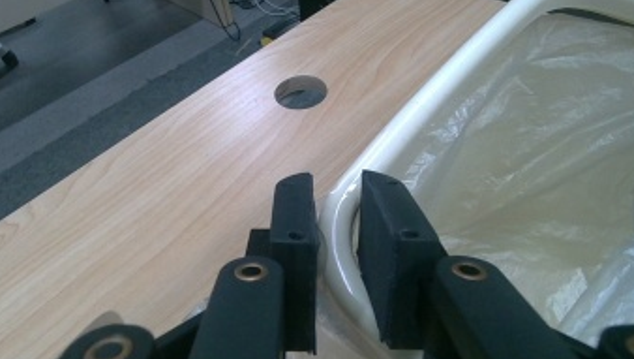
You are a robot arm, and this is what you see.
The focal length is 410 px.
Give me the range from the camera to pixel 212,4.
Approximately 1528 millimetres.

Camera distance of pixel 109,303?
I'd say 257 millimetres.

What is the true 3D distance from pixel 10,194 to pixel 92,19?
Around 953 millimetres, point to point.

Is pixel 8,331 in front of pixel 92,19, as seen from the camera? (yes/no)
yes

Say the depth of pixel 396,149.
Depth: 112 millimetres.

the depth at pixel 10,194?
It's 1115 millimetres away.

